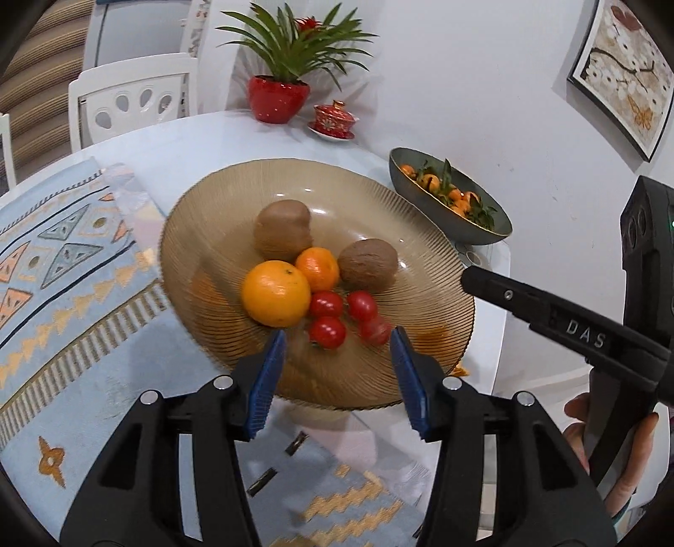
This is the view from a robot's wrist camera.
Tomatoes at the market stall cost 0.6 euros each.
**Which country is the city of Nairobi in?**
Nairobi is in Kenya.

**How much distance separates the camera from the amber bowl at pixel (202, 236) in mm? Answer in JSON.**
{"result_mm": 210}

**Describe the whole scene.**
A black gripper with two blue-tipped fingers is held over a white table with a patterned blue cloth. In front of it is a large see-through brown bowl holding oranges, small red tomatoes and two brown fruits. Behind it are a potted plant, a red lidded cup, a dark bowl of small oranges and a white chair.

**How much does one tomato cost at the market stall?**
One tomato costs 0.6 euros.

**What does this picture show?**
It shows a gripper reaching towards a glass bowl of fruit on a dining table.

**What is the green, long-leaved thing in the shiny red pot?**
A potted plant

